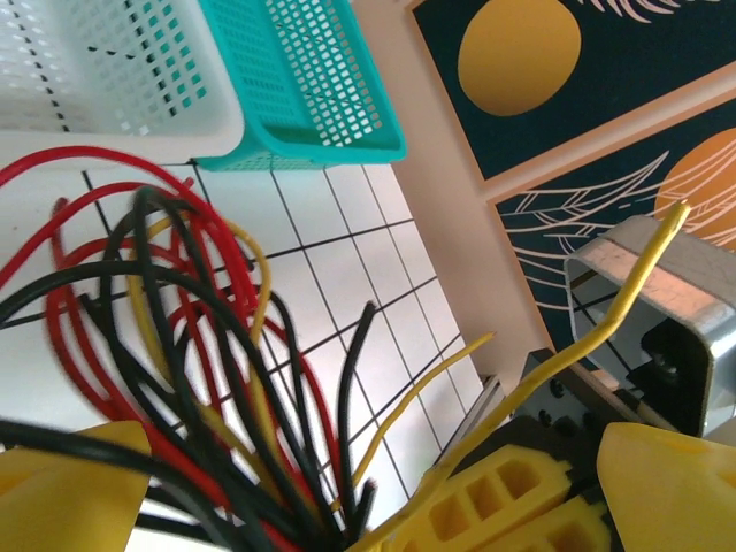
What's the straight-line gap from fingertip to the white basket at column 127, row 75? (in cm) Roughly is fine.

35

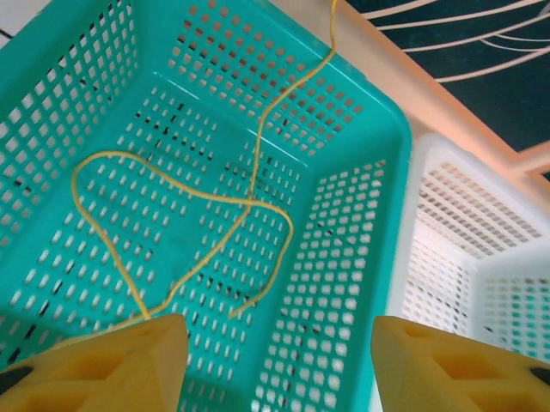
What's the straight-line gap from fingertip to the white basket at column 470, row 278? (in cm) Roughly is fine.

43

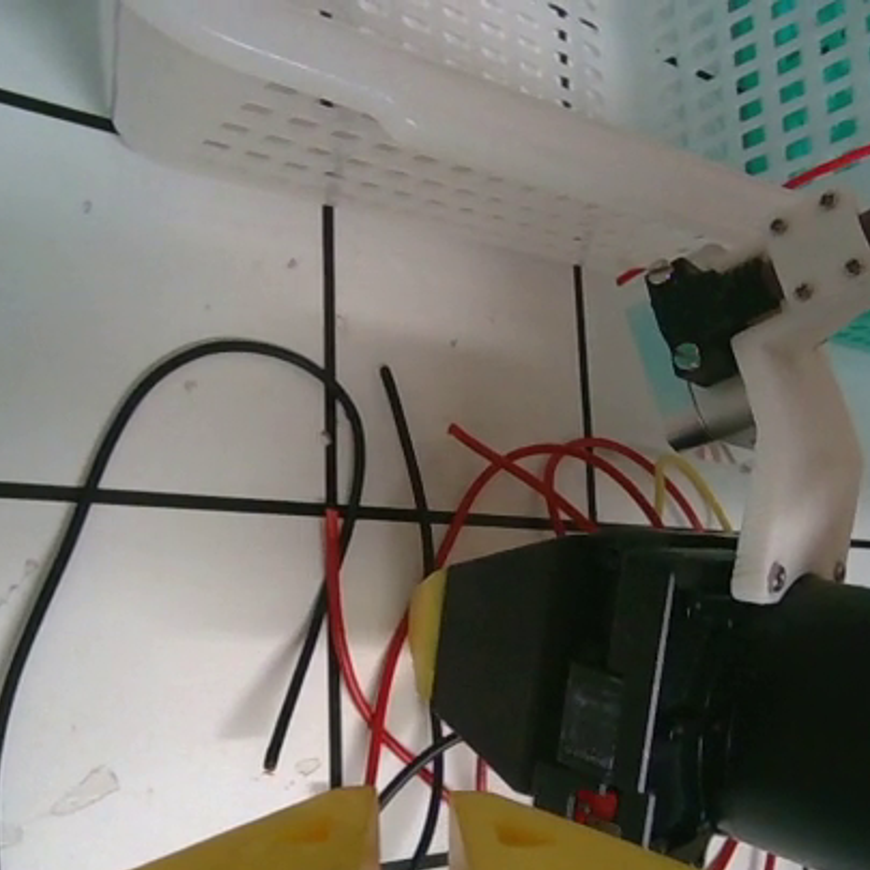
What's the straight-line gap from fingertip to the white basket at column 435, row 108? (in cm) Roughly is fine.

12

